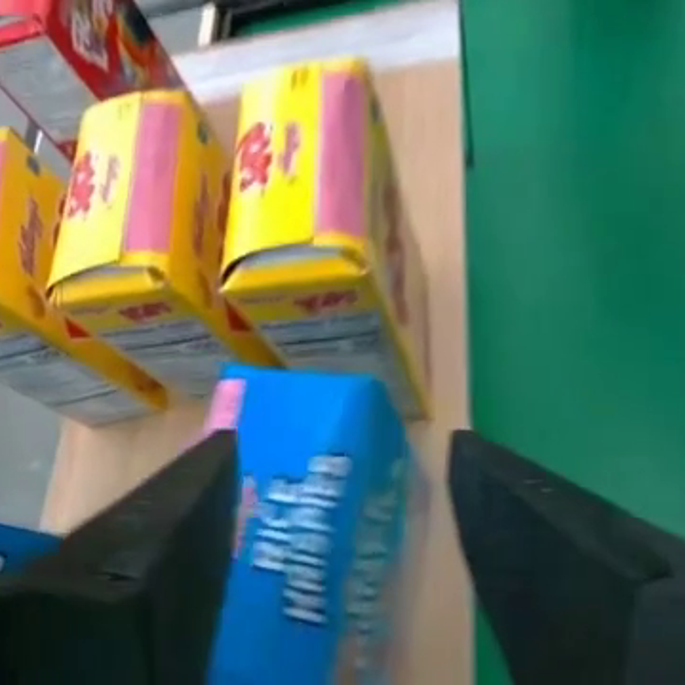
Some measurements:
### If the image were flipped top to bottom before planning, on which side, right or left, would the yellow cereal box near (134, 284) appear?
left

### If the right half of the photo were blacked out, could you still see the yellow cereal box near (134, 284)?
yes

